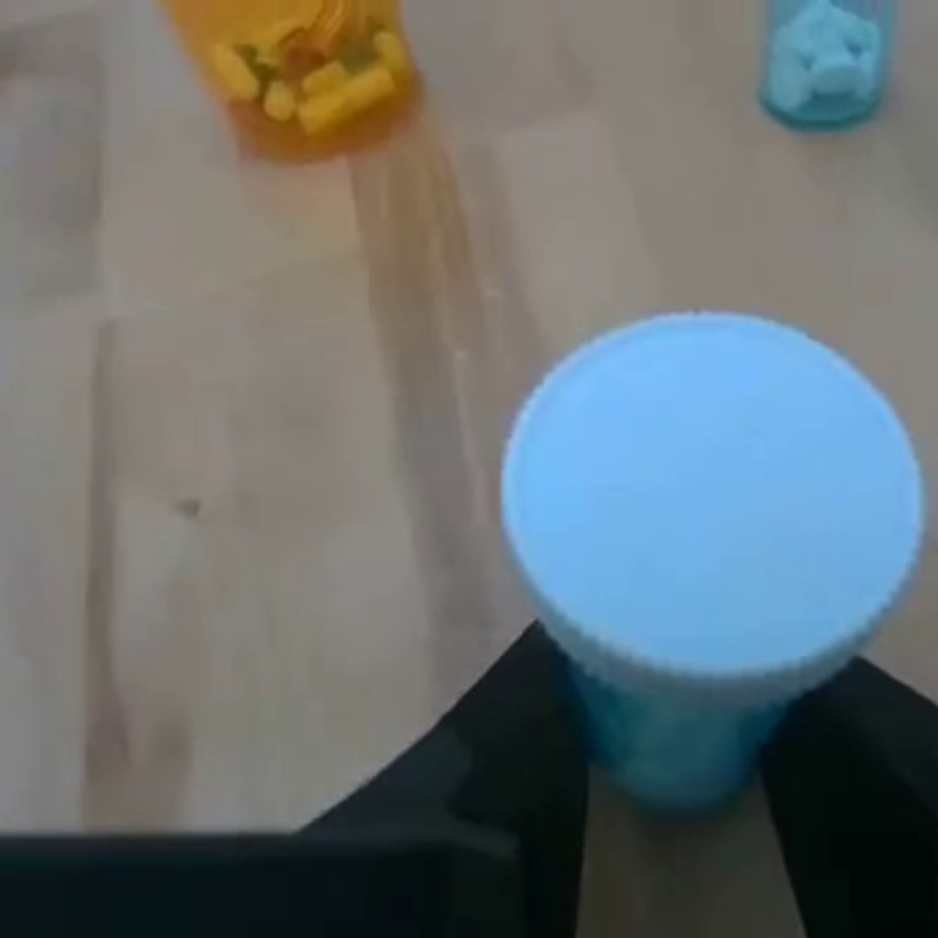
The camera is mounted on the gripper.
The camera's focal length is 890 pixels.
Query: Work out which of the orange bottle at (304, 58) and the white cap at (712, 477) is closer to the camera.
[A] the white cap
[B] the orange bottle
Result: A
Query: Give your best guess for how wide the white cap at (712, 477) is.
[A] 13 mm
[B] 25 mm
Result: B
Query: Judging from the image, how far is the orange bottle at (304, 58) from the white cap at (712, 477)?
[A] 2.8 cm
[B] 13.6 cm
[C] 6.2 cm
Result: B
